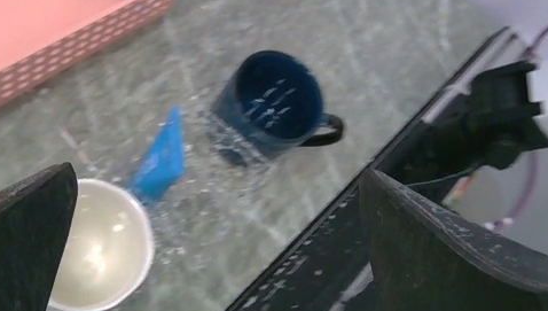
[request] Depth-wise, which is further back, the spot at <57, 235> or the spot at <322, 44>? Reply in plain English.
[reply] That's the spot at <322, 44>.
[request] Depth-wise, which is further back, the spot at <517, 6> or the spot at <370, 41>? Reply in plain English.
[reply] That's the spot at <517, 6>.
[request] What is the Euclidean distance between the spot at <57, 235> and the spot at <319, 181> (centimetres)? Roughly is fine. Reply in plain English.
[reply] Straight line: 41 centimeters.
